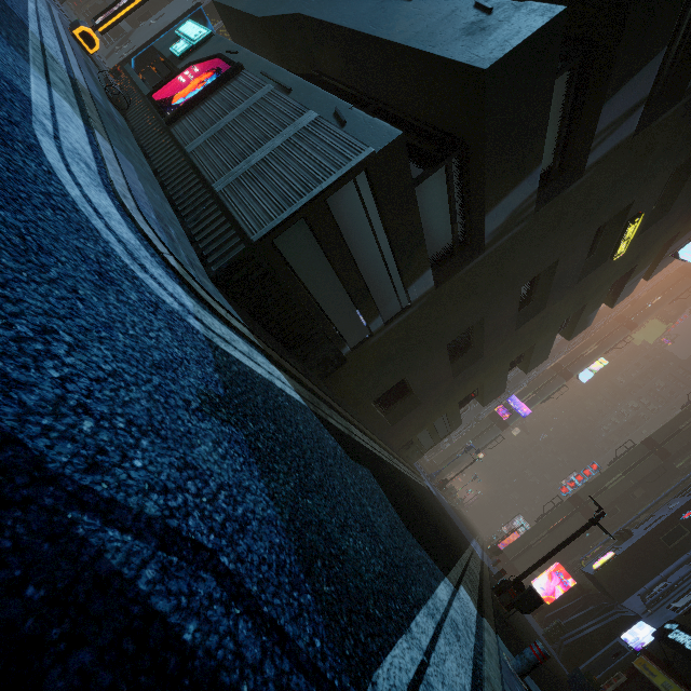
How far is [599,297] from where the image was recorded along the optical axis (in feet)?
53.7

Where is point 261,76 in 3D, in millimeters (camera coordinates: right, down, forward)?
(-1817, -5851, 7504)

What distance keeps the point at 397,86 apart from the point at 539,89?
2673 mm

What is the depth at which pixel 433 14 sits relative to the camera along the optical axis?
244 inches

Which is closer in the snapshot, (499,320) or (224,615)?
(224,615)

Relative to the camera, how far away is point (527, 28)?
509 centimetres

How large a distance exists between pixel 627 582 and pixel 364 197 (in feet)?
78.2

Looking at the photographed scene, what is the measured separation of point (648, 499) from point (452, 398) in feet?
96.0

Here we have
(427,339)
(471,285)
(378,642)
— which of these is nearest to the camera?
(378,642)

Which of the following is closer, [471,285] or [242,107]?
[242,107]

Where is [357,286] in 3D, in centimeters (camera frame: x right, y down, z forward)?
(24, -115, 677)

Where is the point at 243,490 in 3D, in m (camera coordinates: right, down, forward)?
(-0.60, 0.85, 2.03)

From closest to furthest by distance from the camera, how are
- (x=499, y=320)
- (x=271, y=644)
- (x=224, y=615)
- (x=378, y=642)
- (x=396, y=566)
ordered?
(x=224, y=615) < (x=271, y=644) < (x=378, y=642) < (x=396, y=566) < (x=499, y=320)

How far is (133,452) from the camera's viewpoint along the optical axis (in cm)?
147

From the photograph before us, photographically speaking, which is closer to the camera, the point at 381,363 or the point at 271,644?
the point at 271,644

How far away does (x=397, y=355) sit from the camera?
9609 mm

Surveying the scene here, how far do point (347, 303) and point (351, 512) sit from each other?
4320 millimetres

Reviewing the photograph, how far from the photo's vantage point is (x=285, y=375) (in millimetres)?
5480

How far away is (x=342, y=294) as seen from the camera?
22.2 ft

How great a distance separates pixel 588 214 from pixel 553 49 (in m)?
5.90

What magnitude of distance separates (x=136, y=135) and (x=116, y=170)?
5.04m

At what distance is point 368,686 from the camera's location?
1.81 metres

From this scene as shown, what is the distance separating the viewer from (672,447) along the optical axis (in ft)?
107
